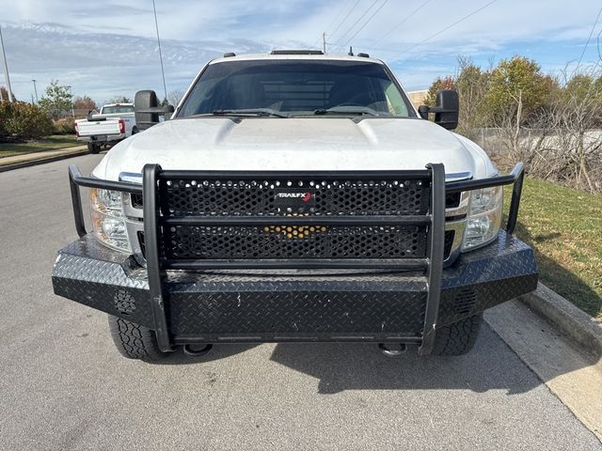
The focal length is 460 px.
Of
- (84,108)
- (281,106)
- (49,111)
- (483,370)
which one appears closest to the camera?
(483,370)

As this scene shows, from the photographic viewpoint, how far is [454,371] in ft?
9.73

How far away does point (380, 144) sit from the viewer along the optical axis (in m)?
2.35

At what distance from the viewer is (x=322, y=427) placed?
247 centimetres

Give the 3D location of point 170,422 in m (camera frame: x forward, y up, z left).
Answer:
(2.51, -1.07, 0.71)

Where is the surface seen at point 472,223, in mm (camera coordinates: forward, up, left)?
(2393, 12, -889)

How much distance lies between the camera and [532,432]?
242cm

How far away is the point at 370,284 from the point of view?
215cm

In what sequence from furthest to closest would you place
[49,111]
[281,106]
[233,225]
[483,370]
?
[49,111], [281,106], [483,370], [233,225]

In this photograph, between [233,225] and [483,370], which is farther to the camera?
[483,370]

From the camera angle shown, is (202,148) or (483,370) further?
(483,370)

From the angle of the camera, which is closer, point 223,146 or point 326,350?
point 223,146

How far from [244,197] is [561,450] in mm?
1998

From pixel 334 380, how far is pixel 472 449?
0.88 metres

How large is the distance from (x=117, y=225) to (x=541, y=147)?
10.7 m

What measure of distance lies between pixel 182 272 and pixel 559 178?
35.6 ft

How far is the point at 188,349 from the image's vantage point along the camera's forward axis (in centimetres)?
251

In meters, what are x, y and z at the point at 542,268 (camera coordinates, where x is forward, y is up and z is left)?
(4.40, -0.41, -2.30)

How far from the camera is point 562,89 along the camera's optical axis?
10008mm

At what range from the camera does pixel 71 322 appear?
3678 mm

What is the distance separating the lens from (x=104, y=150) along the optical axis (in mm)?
21797

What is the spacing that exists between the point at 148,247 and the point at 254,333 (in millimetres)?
635

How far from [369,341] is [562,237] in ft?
13.6
